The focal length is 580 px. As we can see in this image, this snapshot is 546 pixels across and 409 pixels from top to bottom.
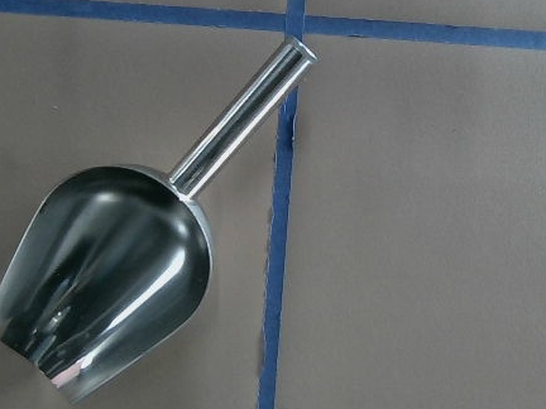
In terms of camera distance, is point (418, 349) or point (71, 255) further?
point (418, 349)

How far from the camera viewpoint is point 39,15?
332 mm

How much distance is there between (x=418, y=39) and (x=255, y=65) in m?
0.093

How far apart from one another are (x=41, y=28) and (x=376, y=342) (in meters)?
0.266

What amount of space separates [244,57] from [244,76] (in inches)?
0.42

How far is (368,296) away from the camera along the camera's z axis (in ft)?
1.130

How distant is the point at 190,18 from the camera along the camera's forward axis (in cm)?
33.1

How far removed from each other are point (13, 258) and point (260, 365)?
0.160 metres

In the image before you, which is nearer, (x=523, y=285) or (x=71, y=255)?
(x=71, y=255)

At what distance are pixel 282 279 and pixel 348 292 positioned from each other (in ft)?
0.129

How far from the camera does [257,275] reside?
34.4 centimetres

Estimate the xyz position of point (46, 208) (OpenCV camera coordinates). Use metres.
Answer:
(-0.119, 0.002, 0.306)

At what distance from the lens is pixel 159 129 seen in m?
0.337

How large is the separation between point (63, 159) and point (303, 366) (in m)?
0.186

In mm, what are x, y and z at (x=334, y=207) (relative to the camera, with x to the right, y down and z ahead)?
(36, 2, 340)

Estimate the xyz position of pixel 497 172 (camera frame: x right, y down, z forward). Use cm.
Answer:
(12.9, -1.9, 33.7)

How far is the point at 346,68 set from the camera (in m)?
0.333

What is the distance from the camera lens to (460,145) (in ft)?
1.102

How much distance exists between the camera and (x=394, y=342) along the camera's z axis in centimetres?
34.7

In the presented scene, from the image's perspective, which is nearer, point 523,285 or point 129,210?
point 129,210

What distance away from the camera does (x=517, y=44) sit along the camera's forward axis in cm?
33.1
